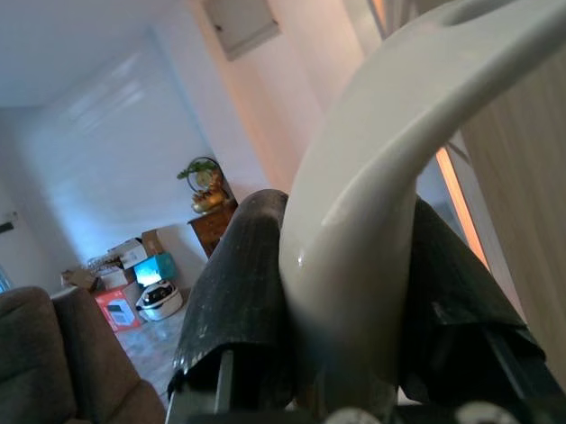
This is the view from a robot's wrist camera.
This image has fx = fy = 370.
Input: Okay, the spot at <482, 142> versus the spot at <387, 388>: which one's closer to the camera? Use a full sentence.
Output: Between the spot at <482, 142> and the spot at <387, 388>, the one more in the foreground is the spot at <387, 388>.
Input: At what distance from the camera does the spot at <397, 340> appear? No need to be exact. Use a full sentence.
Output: The z-distance from the camera to the spot at <397, 340> is 62mm.
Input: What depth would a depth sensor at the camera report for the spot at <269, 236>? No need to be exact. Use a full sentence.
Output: Seen from the camera, the spot at <269, 236> lies at a depth of 66mm.
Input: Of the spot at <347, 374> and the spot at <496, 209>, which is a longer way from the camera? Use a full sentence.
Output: Between the spot at <347, 374> and the spot at <496, 209>, the greater distance from the camera belongs to the spot at <496, 209>.
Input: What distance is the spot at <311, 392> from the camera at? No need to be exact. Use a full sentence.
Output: The range from the camera to the spot at <311, 392> is 64mm.
